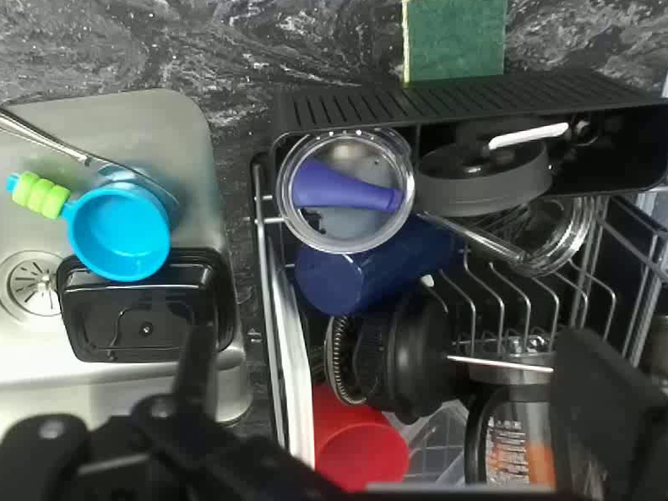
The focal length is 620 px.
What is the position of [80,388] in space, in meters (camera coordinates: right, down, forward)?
(-0.334, 0.182, 0.783)

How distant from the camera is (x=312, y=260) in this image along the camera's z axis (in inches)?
17.37

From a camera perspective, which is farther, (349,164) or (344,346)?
(344,346)

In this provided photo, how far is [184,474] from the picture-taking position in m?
0.096

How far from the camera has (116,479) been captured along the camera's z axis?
0.351 feet

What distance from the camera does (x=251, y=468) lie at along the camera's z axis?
0.292 feet

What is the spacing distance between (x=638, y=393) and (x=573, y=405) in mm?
25

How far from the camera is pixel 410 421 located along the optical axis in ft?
1.561

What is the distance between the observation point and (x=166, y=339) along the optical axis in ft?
2.490

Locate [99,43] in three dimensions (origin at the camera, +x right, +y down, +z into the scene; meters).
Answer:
(-0.192, -0.169, 0.498)

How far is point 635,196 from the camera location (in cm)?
49.6

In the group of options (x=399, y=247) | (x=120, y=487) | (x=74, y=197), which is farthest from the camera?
(x=74, y=197)

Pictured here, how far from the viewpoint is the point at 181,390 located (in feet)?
0.400

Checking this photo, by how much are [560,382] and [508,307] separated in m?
0.366

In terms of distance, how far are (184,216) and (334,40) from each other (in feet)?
0.984

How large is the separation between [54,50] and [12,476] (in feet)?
1.591

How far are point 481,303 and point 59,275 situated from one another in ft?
1.626

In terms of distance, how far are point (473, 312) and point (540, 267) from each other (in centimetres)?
9.7

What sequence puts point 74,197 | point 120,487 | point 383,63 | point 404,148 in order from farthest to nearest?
point 74,197, point 383,63, point 404,148, point 120,487

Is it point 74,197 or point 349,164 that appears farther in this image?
point 74,197

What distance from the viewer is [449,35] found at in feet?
1.747

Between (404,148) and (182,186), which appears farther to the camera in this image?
(182,186)

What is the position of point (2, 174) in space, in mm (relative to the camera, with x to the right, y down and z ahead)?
(-378, -87, 679)
